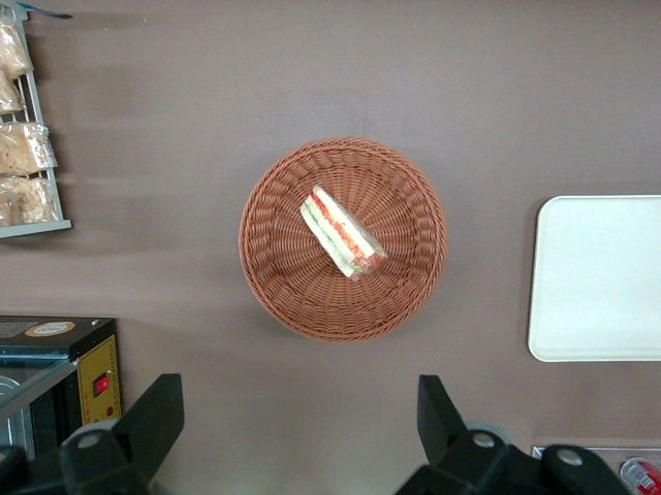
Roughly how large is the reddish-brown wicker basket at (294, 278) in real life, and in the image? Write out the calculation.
Real size ≈ 29.1 cm
Edges: (281, 322), (404, 158)
Size in pixels = √((404 - 281)² + (322 - 158)²) = 205 px
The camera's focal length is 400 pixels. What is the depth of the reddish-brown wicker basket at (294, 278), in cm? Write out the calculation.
Distance = focal length · real size / size in pixels = 400 · 29.1 / 205 = 56.8 cm
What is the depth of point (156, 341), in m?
0.653
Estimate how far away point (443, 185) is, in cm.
60.4
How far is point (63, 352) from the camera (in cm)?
52.5
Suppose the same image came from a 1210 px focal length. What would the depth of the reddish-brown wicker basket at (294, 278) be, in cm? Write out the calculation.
Distance = focal length · real size / size in pixels = 1210 · 29.1 / 205 = 171.8 cm
